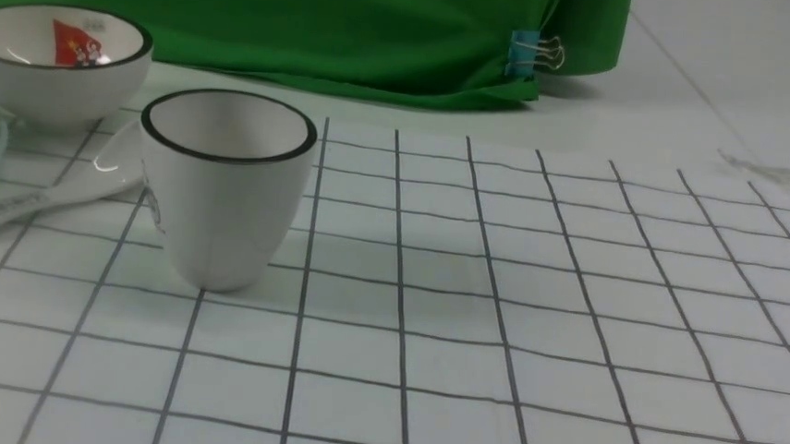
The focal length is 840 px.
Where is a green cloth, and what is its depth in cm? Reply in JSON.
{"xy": [391, 44], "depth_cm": 61.4}
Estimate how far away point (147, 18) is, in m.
0.62
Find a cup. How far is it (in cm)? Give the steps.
Position in the image: (226, 137)
Endpoints: (229, 90), (229, 290)
Apparent size = 290 - 90 = 200 px
Actual size ≈ 9.4 cm
Depth = focal length · actual size / apparent size = 840 · 9.4 / 200 = 39.5 cm
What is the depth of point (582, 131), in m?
0.62
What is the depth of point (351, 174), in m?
0.52
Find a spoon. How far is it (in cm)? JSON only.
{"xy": [112, 176], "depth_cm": 46.2}
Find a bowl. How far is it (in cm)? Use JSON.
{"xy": [70, 90], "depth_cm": 47.0}
